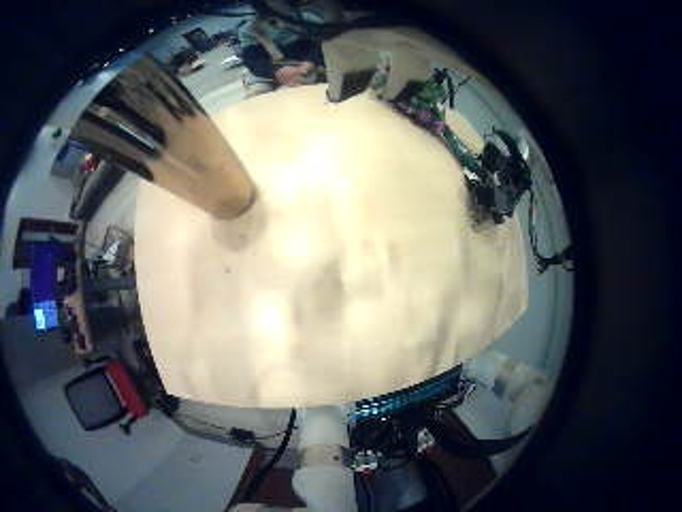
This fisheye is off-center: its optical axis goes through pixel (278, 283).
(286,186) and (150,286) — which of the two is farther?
(150,286)

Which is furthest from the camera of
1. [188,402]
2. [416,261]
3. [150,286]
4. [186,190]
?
[188,402]

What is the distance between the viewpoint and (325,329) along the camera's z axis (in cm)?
25.7

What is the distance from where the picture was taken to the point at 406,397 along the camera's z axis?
273mm

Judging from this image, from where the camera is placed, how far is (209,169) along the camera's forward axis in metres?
0.147

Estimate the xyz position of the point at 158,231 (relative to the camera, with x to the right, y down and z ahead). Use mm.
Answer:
(-298, -129, 317)

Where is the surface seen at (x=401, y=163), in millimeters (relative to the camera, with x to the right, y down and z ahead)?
(238, -240, 214)

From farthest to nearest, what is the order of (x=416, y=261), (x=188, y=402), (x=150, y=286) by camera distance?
(x=188, y=402) > (x=150, y=286) > (x=416, y=261)

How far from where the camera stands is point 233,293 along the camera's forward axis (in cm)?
28.5

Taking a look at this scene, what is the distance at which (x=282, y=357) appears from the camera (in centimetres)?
27.3

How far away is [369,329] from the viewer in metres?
0.242

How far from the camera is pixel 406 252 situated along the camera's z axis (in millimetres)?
226

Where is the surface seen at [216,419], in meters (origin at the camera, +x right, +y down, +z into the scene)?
(-0.594, 1.237, 1.111)

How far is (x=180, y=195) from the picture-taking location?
0.169 m

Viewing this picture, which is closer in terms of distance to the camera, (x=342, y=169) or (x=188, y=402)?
(x=342, y=169)

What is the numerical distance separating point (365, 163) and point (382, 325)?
29.7 cm

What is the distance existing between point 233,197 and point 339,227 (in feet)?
0.575

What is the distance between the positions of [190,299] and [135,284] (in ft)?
3.865

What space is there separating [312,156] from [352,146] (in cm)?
8.8

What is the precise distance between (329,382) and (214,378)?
242mm

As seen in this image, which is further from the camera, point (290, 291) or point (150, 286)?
point (150, 286)

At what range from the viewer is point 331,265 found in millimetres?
252

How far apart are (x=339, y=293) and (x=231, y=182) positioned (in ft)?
0.767
